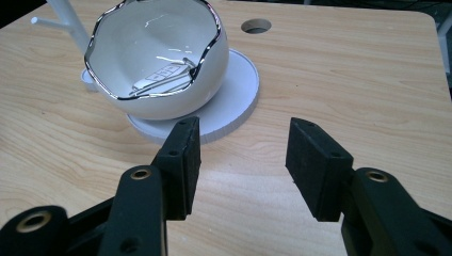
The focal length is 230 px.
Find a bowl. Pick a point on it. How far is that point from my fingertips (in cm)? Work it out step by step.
Where the fingertips would meet: pixel (243, 141), depth ~ 11.2 cm
Bowl: pixel (157, 52), depth ~ 27.7 cm
Ahead = object depth - fingertip depth = 27.7 - 11.2 = 16.5 cm
Right of the fingertips ~ -9.1 cm
Down from the fingertips ~ -9.6 cm
Straight-line distance = sqrt(ahead**2 + right**2 + down**2) = sqrt(16.5**2 + (-9.1)**2 + (-9.6)**2) = 21.1 cm
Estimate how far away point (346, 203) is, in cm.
7.3
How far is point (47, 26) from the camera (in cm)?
24.1
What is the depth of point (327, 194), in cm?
7.7
